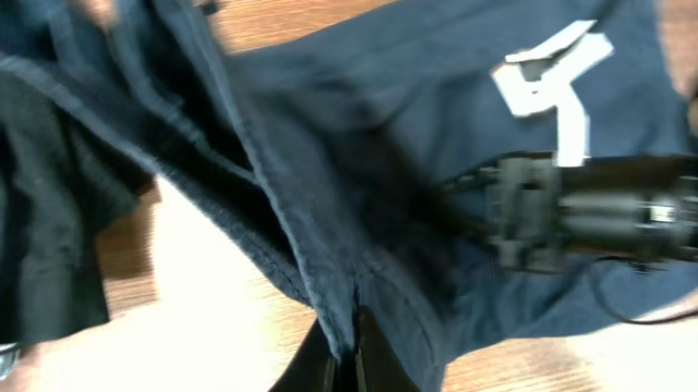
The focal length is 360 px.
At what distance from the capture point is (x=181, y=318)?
0.854 ft

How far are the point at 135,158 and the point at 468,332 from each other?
0.283 m

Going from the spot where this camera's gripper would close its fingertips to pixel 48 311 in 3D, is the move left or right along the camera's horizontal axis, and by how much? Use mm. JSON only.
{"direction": "left", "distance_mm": 171}

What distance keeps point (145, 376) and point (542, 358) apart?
1.023 ft

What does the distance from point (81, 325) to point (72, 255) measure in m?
0.042

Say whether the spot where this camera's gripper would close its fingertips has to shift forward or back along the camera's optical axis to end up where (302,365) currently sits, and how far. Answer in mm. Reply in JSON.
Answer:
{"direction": "back", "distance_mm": 33}

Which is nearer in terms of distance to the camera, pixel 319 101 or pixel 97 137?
pixel 97 137

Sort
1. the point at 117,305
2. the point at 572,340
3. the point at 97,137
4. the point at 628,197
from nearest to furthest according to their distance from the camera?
the point at 628,197, the point at 97,137, the point at 117,305, the point at 572,340

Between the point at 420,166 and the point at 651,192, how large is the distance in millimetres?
152

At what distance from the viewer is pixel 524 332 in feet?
0.946

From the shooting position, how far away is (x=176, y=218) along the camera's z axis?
261 mm

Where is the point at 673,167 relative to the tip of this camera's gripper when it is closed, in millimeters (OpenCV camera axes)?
(159, -48, 76)

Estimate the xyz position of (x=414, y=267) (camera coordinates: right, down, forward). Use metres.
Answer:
(0.051, 0.055, 0.278)

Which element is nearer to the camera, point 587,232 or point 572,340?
point 587,232

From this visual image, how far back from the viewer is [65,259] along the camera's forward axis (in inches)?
8.01

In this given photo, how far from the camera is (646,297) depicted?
0.299 m

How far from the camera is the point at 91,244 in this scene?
0.216 metres

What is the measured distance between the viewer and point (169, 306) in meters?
0.260

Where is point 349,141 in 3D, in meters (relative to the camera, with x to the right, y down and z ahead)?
(0.000, -0.046, 0.289)

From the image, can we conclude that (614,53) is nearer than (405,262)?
No

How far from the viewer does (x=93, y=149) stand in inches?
8.72

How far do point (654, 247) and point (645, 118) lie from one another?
19.0 centimetres

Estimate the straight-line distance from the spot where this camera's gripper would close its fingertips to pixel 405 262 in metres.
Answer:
0.188

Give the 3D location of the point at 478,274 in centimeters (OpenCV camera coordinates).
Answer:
(10.3, 6.3, 28.4)

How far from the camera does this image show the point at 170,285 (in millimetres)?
260

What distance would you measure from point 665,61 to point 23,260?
501 millimetres

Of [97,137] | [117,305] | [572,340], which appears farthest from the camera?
[572,340]
